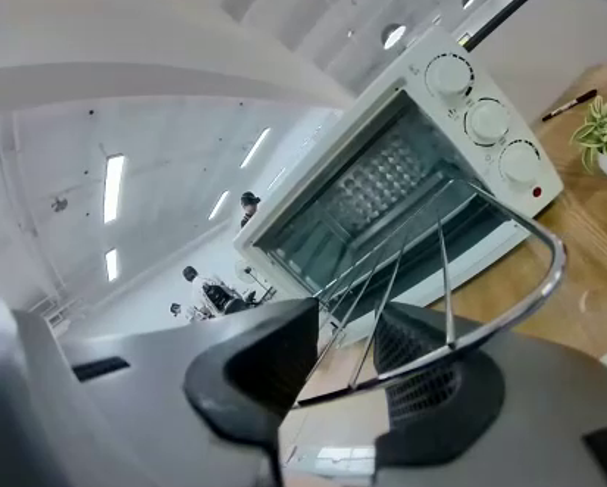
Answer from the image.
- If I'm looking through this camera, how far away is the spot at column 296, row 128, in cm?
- Around 484.6 cm
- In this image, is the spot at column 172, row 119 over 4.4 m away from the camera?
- No
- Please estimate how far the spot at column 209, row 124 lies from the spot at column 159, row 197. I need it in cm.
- Around 201.8 cm
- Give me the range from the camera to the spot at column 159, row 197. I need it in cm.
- Around 462.0 cm
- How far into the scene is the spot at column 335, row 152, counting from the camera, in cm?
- Around 24.5 cm
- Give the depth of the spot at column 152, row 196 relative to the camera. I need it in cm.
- Around 436.9 cm
